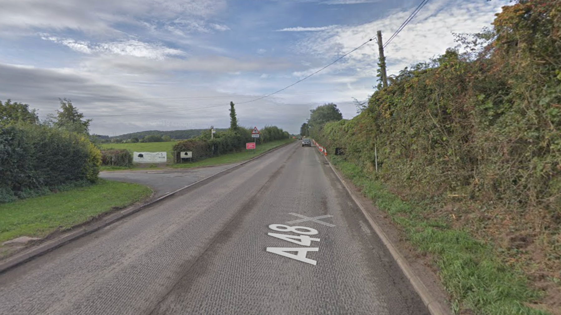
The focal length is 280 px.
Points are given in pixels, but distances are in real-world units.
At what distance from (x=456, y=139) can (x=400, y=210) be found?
1950 millimetres

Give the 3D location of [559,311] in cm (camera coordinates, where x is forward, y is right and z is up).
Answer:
(258, 258, -142)

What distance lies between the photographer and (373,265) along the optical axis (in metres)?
4.09

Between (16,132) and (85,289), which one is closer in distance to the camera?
(85,289)

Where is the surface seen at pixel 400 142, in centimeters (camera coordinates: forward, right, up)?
(869, 375, 48)

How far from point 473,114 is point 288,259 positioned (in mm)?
4295

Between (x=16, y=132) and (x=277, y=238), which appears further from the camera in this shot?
(x=16, y=132)

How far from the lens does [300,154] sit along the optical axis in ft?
101

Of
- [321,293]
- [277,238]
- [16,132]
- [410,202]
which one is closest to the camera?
[321,293]

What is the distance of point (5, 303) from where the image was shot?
10.3 ft

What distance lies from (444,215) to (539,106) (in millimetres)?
2546

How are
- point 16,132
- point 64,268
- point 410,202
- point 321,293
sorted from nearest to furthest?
point 321,293 → point 64,268 → point 410,202 → point 16,132

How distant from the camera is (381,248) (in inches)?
187

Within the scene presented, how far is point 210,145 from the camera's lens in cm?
2717

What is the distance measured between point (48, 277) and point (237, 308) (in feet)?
9.29

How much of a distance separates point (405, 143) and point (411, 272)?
5.43 m

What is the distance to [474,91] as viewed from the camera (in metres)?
5.16

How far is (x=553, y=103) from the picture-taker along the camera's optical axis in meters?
3.52

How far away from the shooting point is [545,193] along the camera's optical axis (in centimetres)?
372

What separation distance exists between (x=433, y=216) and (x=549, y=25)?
358cm

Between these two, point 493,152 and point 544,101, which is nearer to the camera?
point 544,101

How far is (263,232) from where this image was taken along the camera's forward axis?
5.54 meters

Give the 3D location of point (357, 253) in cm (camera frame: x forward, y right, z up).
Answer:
(453, 124, -156)
